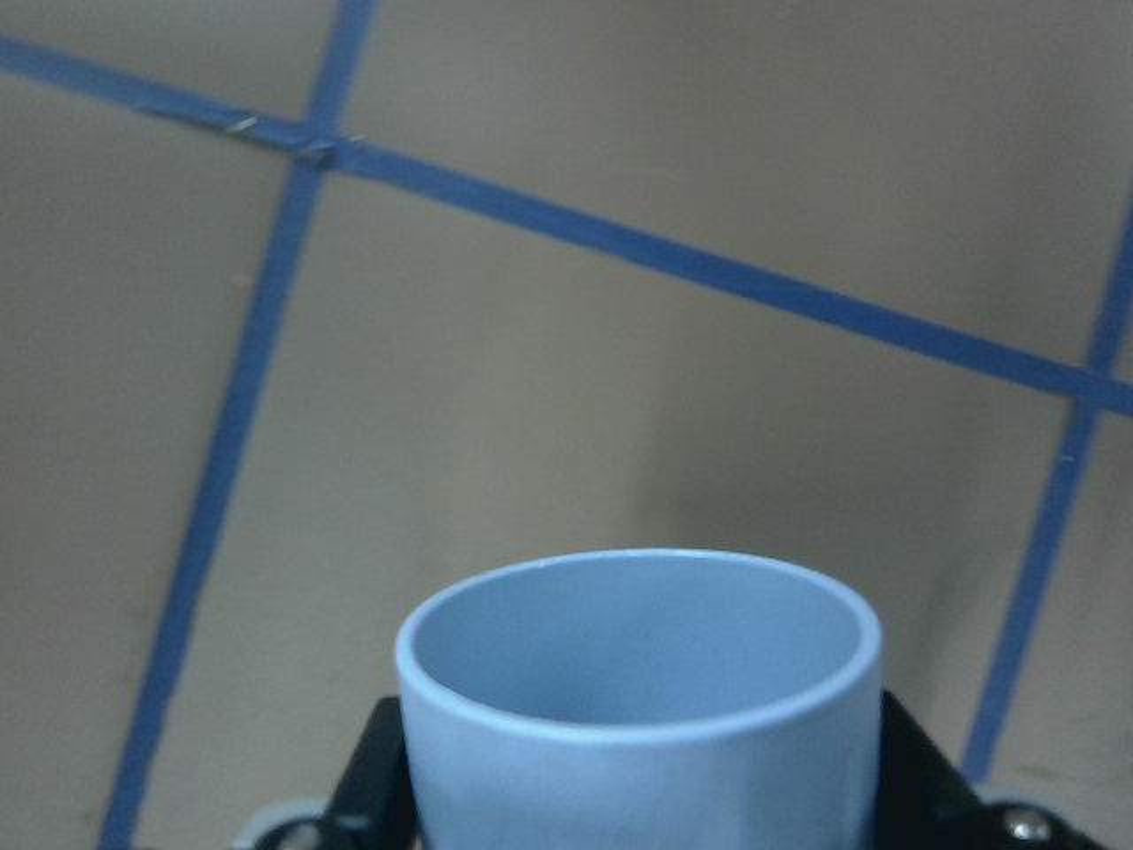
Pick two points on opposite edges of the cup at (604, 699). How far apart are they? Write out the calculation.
Physical span: about 7.6 cm
Edge pixels: (400, 699), (880, 699)
Span in pixels = 880 - 400 = 480 px
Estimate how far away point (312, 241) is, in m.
0.24
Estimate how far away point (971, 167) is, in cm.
24.9
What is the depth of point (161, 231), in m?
0.24
